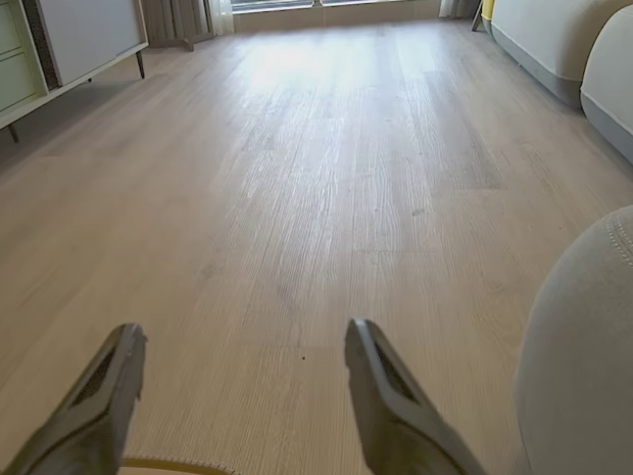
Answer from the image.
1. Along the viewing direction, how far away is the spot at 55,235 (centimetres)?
120.9
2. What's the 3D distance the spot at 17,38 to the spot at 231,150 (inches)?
33.0
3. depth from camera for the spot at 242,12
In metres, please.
3.605
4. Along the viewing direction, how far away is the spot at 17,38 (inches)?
63.5
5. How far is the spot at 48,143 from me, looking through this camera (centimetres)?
184.9
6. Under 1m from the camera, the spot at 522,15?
No.
